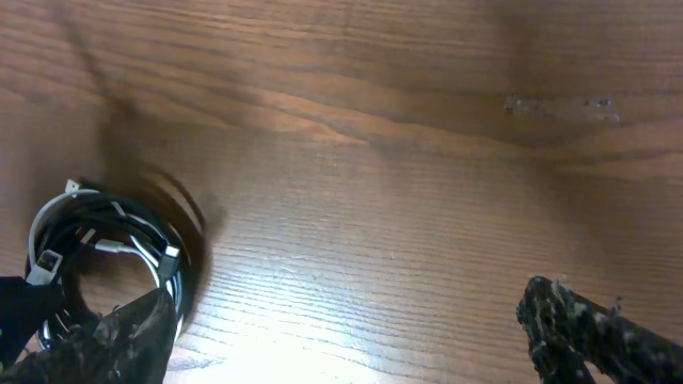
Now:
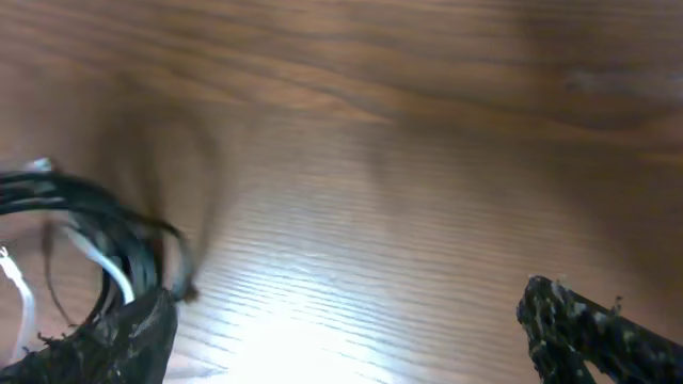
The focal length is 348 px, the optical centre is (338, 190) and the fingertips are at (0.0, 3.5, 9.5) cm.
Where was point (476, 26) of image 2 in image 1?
[432, 61]
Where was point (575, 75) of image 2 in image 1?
[511, 101]
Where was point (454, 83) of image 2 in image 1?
[415, 109]
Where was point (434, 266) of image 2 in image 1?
[403, 263]
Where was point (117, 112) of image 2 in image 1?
[118, 135]
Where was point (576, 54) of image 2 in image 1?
[512, 85]
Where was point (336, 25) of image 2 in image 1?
[313, 59]
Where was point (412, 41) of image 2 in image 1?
[379, 73]
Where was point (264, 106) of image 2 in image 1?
[251, 129]
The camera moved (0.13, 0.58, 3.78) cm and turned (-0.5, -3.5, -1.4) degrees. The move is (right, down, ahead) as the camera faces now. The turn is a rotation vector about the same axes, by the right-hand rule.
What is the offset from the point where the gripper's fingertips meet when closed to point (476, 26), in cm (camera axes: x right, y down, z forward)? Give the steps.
In image 1: (432, 61)
Lens distortion: small
With the camera's turn undone = (432, 61) rotated by (0.5, 3.5, 1.4) degrees = (459, 58)
Disparity in y = 58 - 26 = 32 px
Pixels from centre = 58 - 190 = -132 px
Depth = (focal length * move down - pixels from centre * move ahead) / disparity = (348 * 0.58 - (-132) * 3.78) / 32 = (201.84 - (-498.96)) / 32 = 700.8 / 32 = 21.9 cm
Right of the camera ~ 8.8 cm
Down from the camera ~ -10.5 cm
From the fingertips = (right, down, depth) - fingertips = (8.8, -10.5, 21.9) - (0.0, 3.5, 9.5) = (8.8, -14.0, 12.4) cm
Between the fingers? no
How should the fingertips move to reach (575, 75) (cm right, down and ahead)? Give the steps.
In image 1: (511, 101)
Lens distortion: small
With the camera's turn undone = (511, 101) rotated by (0.5, 3.5, 1.4) degrees = (541, 99)
Disparity in x = 541 - 575 = -34 px
Pixels from centre = 541 - 338 = 203 px
Depth = (focal length * move right - pixels from centre * move ahead) / disparity = (348 * 0.13 - 203 * 3.78) / (-34) = (45.24 - 767.34) / (-34) = -722.1 / (-34) = 21.2 cm
Right of the camera ~ 14.7 cm
Down from the camera ~ -7.1 cm
From the fingertips = (right, down, depth) - fingertips = (14.7, -7.1, 21.2) - (0.0, 3.5, 9.5) = (14.7, -10.6, 11.7) cm
Between the fingers? no
